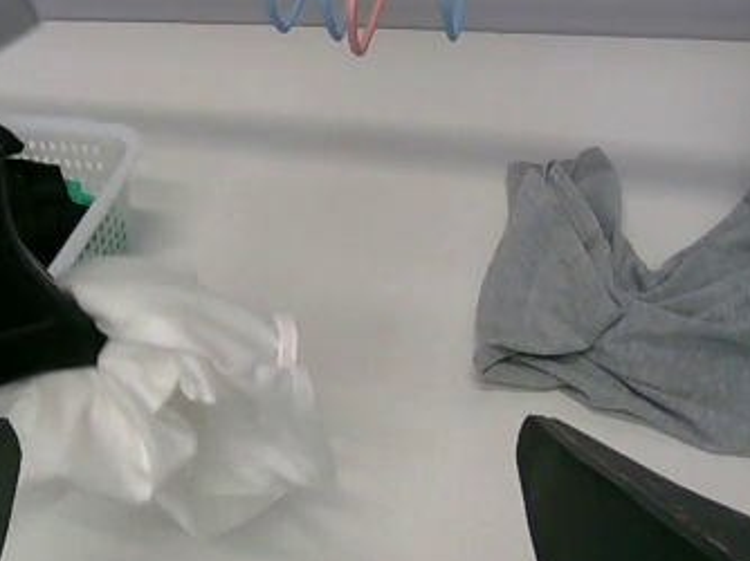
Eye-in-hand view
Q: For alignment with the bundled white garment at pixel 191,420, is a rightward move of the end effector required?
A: No
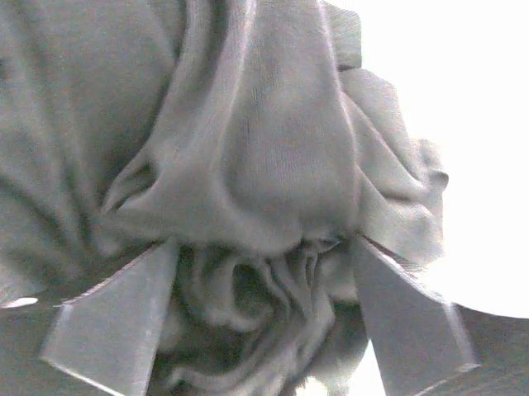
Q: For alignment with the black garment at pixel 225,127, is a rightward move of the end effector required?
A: No
